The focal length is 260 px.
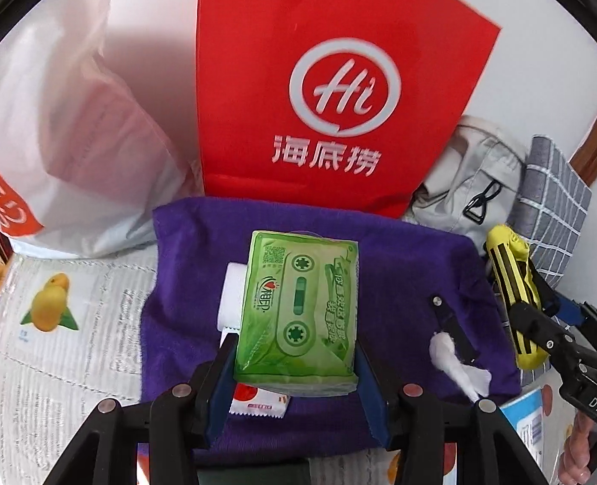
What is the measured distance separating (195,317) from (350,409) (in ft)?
0.458

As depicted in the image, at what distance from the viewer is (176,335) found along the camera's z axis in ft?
0.519

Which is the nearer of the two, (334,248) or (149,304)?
(334,248)

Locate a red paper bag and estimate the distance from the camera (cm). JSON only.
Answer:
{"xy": [343, 95], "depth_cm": 17.6}

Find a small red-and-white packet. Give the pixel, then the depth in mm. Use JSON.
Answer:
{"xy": [257, 402], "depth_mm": 155}

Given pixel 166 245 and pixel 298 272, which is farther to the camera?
pixel 166 245

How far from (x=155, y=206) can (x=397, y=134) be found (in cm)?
22.4

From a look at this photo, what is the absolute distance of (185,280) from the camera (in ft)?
0.619

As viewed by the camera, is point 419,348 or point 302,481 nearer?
point 302,481

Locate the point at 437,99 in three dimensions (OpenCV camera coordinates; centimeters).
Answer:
(11.5, -12.3, 17.4)

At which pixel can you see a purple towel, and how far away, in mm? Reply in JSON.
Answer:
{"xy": [407, 266], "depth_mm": 275}

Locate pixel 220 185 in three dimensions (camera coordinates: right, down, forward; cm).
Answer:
(-7.7, -5.7, 24.8)

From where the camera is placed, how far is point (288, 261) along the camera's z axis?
4.31 inches

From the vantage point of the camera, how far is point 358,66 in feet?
0.512

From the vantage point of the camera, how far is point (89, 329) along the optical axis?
0.170m

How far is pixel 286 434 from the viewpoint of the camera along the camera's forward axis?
13.8 centimetres

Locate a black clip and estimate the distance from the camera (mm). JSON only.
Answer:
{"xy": [450, 322], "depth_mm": 242}

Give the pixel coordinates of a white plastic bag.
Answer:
[56,125]

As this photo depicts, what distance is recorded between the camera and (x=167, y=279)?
18.3cm

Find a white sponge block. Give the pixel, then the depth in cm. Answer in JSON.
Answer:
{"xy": [232, 301], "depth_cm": 18.0}

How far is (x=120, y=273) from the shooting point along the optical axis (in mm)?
209

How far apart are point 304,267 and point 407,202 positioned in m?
0.214

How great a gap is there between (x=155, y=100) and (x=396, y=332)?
0.366 meters
